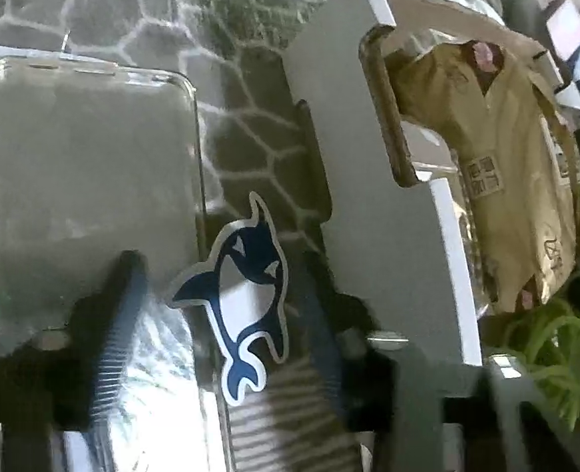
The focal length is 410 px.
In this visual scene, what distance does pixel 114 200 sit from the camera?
13.2 centimetres

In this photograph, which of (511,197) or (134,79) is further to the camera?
(511,197)

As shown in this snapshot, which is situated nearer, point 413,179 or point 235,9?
point 413,179

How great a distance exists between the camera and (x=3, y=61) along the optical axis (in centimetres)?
11.5

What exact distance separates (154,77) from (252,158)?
51 millimetres

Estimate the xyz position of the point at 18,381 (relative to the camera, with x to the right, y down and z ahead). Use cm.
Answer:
(-4.9, 3.1, 6.3)

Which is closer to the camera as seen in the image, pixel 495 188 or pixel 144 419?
pixel 144 419

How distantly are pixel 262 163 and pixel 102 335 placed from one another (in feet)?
0.33

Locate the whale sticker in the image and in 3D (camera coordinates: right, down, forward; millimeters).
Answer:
(240, 296), at (-17, 21, 140)

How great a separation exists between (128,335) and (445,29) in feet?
0.61

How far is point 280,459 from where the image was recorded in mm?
146

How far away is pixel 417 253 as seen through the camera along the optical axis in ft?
0.40

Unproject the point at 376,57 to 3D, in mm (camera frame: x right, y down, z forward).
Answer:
(32, -61, 133)

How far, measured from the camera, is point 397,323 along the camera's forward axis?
0.14 meters

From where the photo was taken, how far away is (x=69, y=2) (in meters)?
0.13

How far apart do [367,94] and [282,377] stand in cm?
10.7

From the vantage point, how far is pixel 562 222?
164 millimetres

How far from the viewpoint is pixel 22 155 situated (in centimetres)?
11.7
